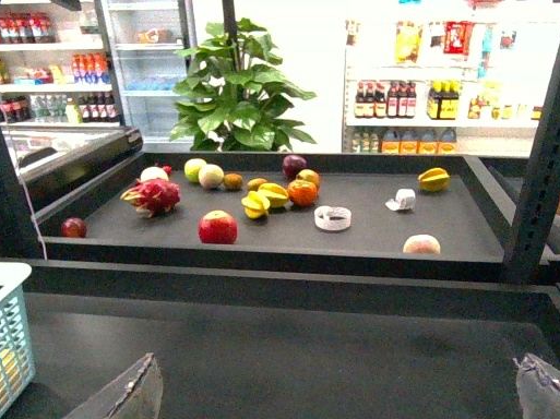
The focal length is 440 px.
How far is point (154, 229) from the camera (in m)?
1.236
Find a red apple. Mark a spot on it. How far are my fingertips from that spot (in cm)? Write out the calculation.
Where the fingertips would meet: pixel (328, 364), depth ≈ 10.0 cm
Red apple: pixel (217, 224), depth ≈ 109.3 cm
Ahead = object depth - fingertip depth = 109.3 - 10.0 = 99.3 cm
Right of the fingertips ≈ -20.0 cm
Down from the fingertips ≈ -13.0 cm
Total distance = sqrt(ahead^2 + right^2 + down^2) = sqrt(99.3^2 + (-20.0)^2 + (-13.0)^2) = 102.1 cm
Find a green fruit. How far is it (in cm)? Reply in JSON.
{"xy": [195, 164], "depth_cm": 159.7}
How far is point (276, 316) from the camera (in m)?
0.827
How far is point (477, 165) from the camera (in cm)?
144.3
